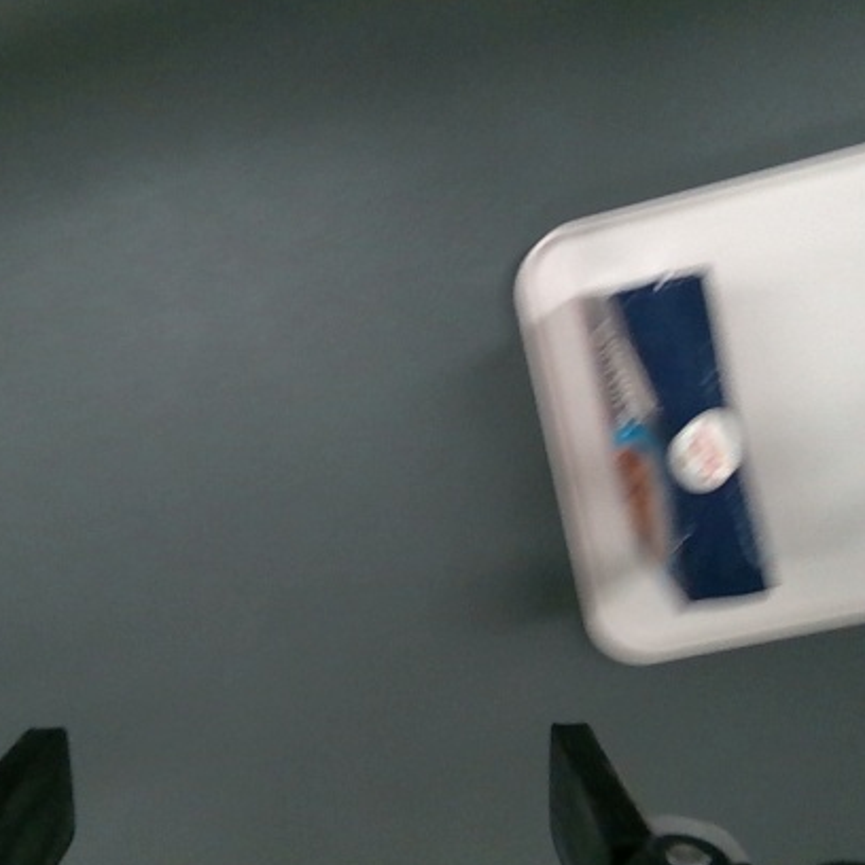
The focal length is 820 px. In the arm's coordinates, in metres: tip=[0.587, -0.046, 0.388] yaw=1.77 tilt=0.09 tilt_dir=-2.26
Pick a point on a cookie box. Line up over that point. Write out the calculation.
Cookie box: pixel (687, 465)
Where the gripper would land: (371, 505)
Offset right in the picture ≈ 0.143 m
Offset up in the picture ≈ 0.031 m
Picture right, in the arm's axes = (cos(yaw), sin(yaw)) = (cos(1.77), sin(1.77)) = (-0.198, 0.980)
Picture up, in the arm's axes = (-sin(yaw), cos(yaw)) = (-0.980, -0.198)
Move = offset right × picture right + offset up × picture up = 0.143 × (-0.198, 0.980) + 0.031 × (-0.980, -0.198) = (-0.059, 0.134) m
Target = tip + move = (0.587, -0.046) + (-0.059, 0.134) = (0.528, 0.088) m
Distance to move = √((-0.059)² + 0.134²) = 0.146 m
Lined up before the move (within 0.02 m)? 0.146 ≥ 0.02, so no
